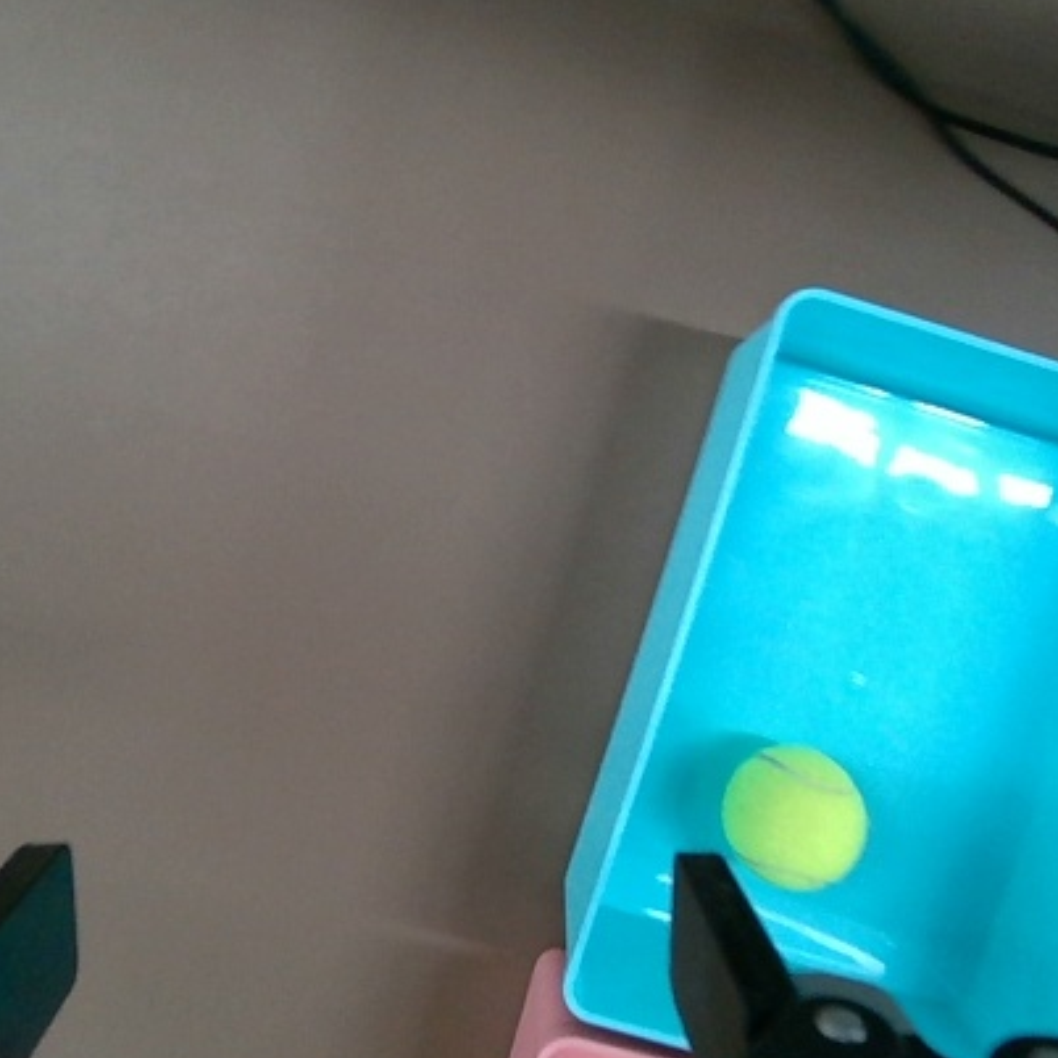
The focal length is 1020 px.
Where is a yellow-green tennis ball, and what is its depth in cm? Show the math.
Location: (796, 817)
Edge pixels: (748, 866), (843, 771)
Apparent span = √((843 - 748)² + (866 - 771)²) = 134 px
Real span ≈ 6.3 cm
Distance from the camera = focal length · real span / apparent span = 1020 · 6.3 / 134 = 48.0 cm
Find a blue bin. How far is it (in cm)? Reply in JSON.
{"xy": [972, 567], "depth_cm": 51.5}
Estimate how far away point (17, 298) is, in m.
0.513
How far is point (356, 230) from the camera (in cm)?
50.9
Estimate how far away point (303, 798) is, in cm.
52.6
